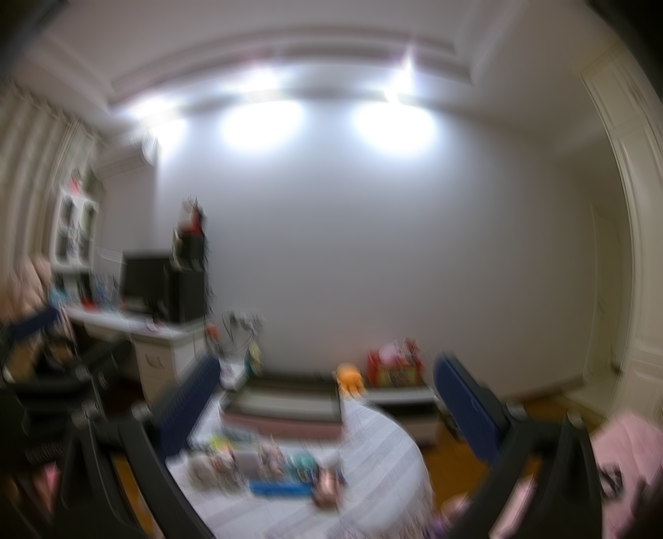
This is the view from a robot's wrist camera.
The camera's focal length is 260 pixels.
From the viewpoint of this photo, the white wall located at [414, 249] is 6 feet away.
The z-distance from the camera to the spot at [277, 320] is 6 feet.
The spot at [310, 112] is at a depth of 6 feet.
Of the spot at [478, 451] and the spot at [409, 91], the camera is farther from the spot at [409, 91].
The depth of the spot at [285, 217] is 6 feet.
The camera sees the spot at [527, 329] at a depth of 5 feet.
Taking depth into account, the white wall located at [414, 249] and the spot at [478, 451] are 6 feet apart.
